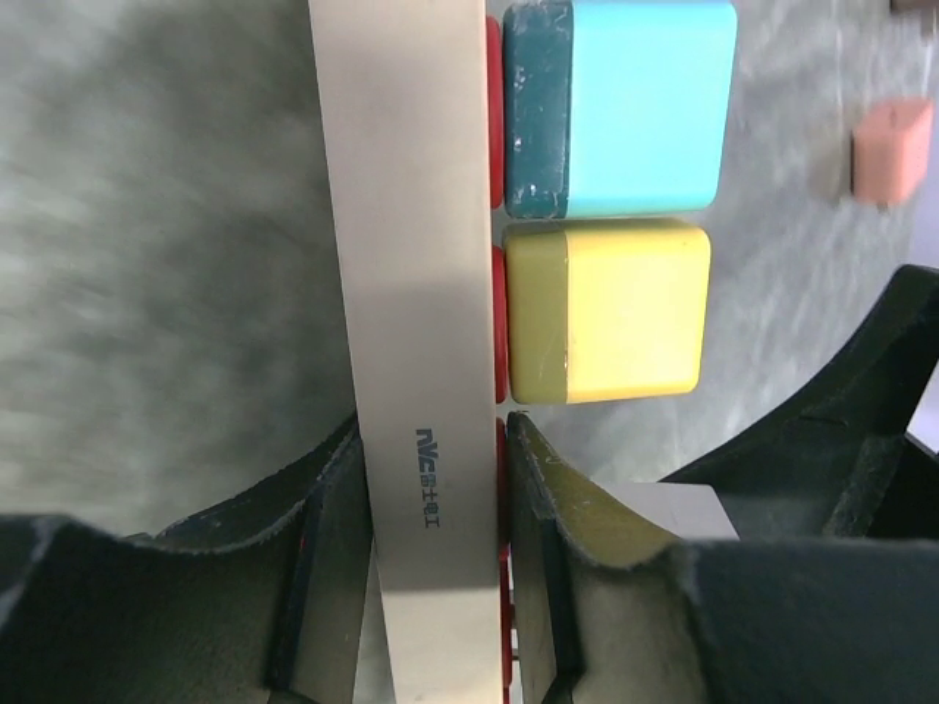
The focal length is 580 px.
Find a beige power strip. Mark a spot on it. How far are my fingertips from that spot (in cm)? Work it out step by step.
Where the fingertips would meet: pixel (444, 424), depth ≈ 14.9 cm
Beige power strip: pixel (399, 62), depth ≈ 9.5 cm
Ahead = object depth - fingertip depth = 9.5 - 14.9 = -5.4 cm
Right of the fingertips ≈ -0.5 cm
Down from the fingertips ≈ -6.6 cm
Total distance = √(ahead² + right² + down²) = √((-5.4)² + (-0.5)² + (-6.6)²) = 8.5 cm
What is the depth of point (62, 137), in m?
0.104
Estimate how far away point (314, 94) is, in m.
0.130
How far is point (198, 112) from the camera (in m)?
0.116
